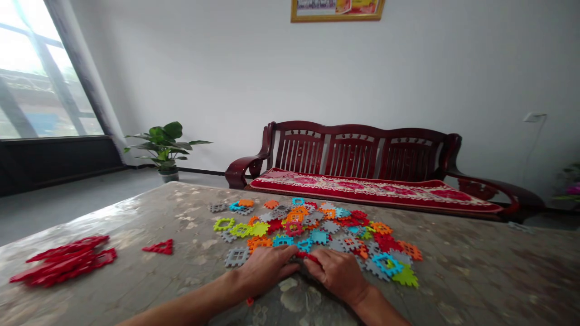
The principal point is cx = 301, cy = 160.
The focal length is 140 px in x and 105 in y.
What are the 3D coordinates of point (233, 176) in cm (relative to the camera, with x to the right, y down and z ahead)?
(-44.3, 13.6, 93.0)

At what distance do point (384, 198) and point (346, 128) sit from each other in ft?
2.761

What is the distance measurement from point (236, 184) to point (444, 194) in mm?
1533

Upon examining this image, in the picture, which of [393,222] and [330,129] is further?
[330,129]

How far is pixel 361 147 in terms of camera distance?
1.365 meters

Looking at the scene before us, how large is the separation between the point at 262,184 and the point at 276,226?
57.9cm

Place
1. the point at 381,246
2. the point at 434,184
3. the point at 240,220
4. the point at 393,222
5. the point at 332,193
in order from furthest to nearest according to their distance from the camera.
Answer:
the point at 434,184
the point at 332,193
the point at 393,222
the point at 240,220
the point at 381,246

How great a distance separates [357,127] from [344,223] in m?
1.147

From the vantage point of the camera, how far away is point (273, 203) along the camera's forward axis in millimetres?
579

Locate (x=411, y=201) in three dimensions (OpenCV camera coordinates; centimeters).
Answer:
(69.0, 34.0, 89.3)

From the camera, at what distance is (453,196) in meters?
1.036

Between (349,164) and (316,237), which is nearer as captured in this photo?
(316,237)

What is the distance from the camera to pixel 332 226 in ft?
1.540

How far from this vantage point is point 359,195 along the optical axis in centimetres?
92.0

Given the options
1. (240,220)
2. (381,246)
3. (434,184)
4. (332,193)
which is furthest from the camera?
(434,184)

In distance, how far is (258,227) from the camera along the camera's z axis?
435 millimetres

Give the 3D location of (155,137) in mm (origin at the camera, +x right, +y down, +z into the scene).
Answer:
(-1433, -313, 1401)

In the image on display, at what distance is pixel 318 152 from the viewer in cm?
138.9

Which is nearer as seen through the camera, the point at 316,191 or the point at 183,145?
the point at 316,191

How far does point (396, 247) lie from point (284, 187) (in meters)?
0.695

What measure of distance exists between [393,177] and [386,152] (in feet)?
1.069

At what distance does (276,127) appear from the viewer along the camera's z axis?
1431 mm

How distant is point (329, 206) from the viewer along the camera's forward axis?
1.830 ft
